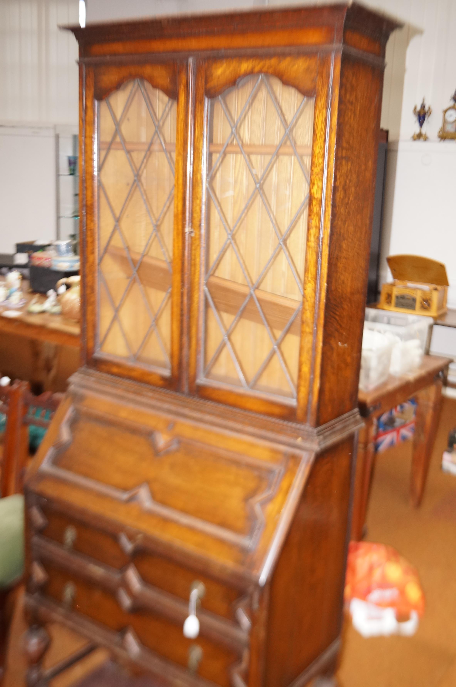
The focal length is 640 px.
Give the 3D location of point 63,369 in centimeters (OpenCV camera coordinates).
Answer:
(-93, 15, 358)

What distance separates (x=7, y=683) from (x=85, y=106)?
1853 mm

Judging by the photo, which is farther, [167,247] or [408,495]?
[408,495]

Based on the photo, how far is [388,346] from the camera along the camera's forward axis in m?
2.84

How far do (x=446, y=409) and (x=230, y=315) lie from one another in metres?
3.89

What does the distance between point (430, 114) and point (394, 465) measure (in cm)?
326

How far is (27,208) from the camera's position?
323 inches

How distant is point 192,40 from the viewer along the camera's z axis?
5.27 ft

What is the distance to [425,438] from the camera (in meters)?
3.26

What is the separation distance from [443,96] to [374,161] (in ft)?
14.4

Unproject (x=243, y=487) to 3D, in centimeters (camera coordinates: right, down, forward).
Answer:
(4, 37, 163)

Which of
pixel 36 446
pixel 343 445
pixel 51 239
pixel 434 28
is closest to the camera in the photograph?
pixel 343 445

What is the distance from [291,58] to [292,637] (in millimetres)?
1477

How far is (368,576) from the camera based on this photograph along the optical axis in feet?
9.10

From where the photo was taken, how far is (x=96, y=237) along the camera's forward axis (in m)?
1.95

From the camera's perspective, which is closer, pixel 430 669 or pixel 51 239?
pixel 430 669

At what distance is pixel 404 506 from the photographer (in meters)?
3.46

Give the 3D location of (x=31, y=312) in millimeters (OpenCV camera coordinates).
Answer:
(-1075, -171, 3473)

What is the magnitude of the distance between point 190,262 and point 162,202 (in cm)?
20

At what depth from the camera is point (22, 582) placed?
209 cm

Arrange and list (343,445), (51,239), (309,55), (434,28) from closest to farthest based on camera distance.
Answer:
(309,55) < (343,445) < (434,28) < (51,239)

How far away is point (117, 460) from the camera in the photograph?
1.85 meters

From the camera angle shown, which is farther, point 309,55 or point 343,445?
point 343,445
